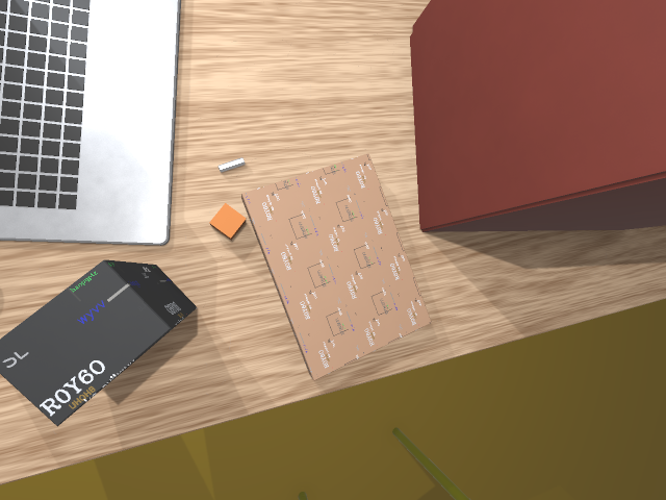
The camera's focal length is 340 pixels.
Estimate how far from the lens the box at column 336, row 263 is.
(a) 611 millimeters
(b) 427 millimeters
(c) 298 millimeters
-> b
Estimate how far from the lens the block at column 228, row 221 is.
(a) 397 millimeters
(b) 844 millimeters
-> a
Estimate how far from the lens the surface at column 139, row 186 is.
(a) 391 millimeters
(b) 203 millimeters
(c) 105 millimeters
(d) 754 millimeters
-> a
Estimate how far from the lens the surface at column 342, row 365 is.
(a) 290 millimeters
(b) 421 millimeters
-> b
